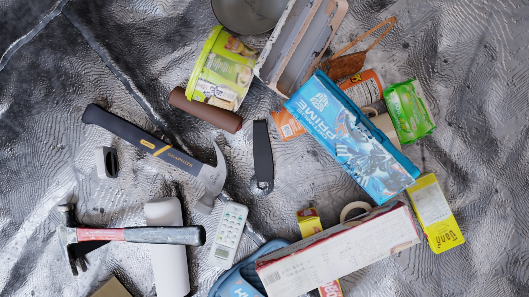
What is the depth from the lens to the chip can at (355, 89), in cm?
71.5
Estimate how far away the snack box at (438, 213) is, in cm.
73.3
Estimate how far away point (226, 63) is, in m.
0.637
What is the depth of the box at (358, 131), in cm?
64.0
